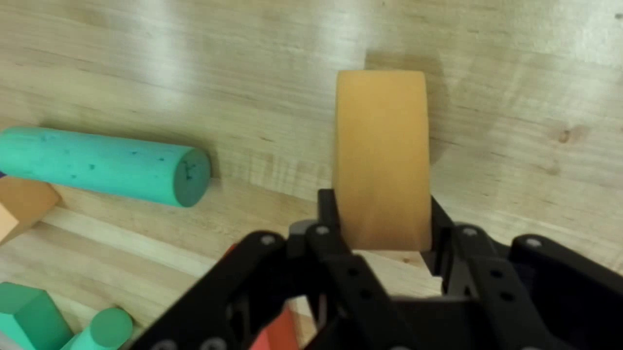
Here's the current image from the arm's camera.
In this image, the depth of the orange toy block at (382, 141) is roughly 14.8 cm.
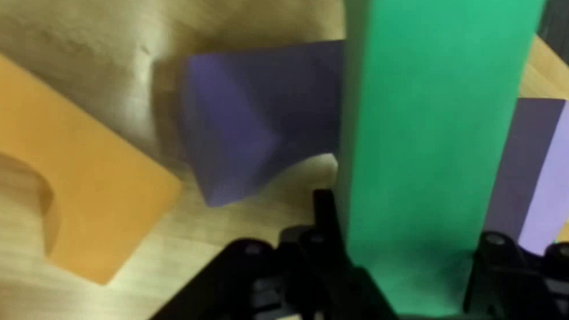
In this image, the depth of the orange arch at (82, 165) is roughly 11.3 cm.
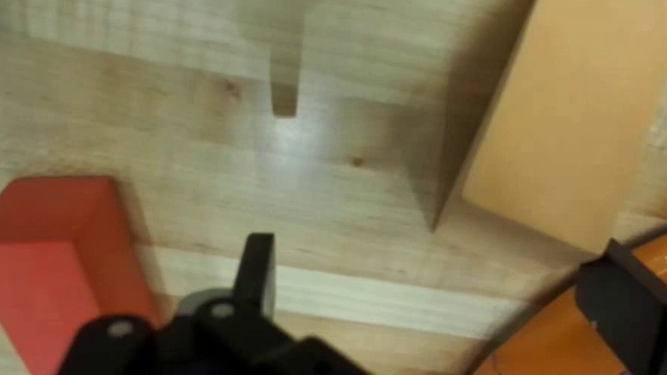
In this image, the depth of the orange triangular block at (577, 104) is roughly 13.7 cm.
